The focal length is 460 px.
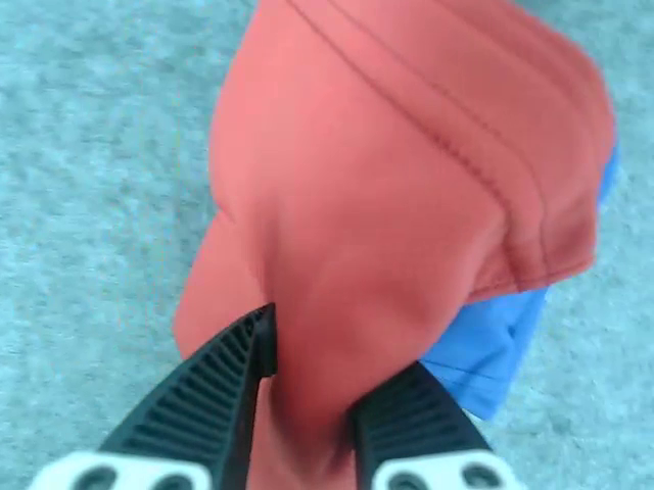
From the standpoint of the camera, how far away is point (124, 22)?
8.99 inches

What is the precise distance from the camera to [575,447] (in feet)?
1.023

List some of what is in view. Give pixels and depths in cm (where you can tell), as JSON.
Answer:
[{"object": "red shirt", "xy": [409, 183]}, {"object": "blue shirt", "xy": [491, 337], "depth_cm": 22.1}]

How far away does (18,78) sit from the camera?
227 mm

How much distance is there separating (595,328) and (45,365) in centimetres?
32.9

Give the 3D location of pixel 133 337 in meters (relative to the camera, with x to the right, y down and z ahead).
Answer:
(-0.114, 0.051, 0.258)

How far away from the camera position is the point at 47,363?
255mm

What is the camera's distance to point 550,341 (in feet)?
0.962

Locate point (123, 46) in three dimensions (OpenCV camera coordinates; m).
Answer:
(-0.106, -0.099, 0.230)

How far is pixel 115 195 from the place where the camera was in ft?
0.797

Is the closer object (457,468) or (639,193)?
(457,468)

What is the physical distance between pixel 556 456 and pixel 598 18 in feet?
0.901

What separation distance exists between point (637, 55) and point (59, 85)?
314mm

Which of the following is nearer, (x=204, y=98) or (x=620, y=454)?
(x=204, y=98)

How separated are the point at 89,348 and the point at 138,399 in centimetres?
4.0

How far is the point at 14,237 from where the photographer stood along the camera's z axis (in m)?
0.241

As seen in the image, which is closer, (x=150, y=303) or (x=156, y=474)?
(x=156, y=474)

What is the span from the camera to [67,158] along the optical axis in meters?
0.237
